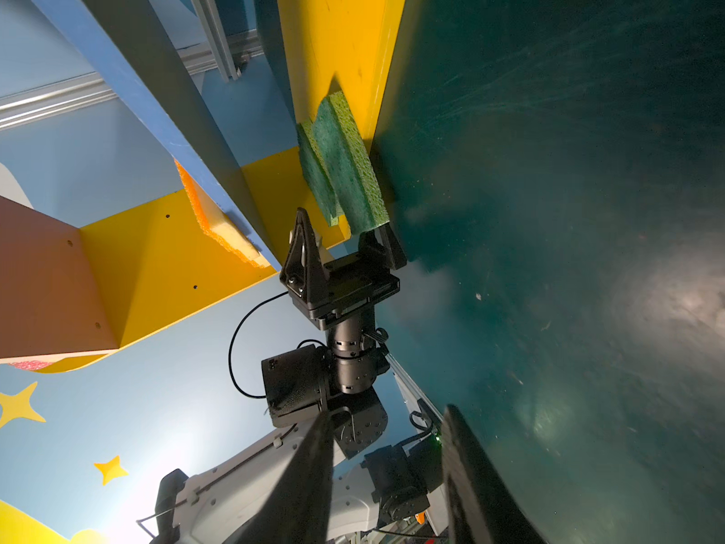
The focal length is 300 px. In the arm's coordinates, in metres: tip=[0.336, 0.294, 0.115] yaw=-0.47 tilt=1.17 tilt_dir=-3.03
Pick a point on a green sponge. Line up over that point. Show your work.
Green sponge: at (335, 129)
Going straight down, the gripper lands at: (609, 280)
Error right in the image ~ -0.219 m
Error up in the image ~ -0.071 m, after correcting for the viewing angle (in raw pixels, the point is above the landing spot)
Image right, in the arm's axes = (cos(yaw), sin(yaw)) = (cos(-0.47), sin(-0.47)) = (0.892, -0.453)
Image up, in the arm's axes = (-sin(yaw), cos(yaw)) = (0.453, 0.892)
Move = error right * image right + error up * image up = -0.219 * (0.892, -0.453) + (-0.071) * (0.453, 0.892) = (-0.228, 0.036) m
Goal = tip + move = (0.336, 0.294) + (-0.228, 0.036) = (0.108, 0.330) m
Distance to move = sqrt((-0.228)**2 + 0.036**2) = 0.231 m
Lined up before moving (within 0.02 m)? 0.231 >= 0.02, so no
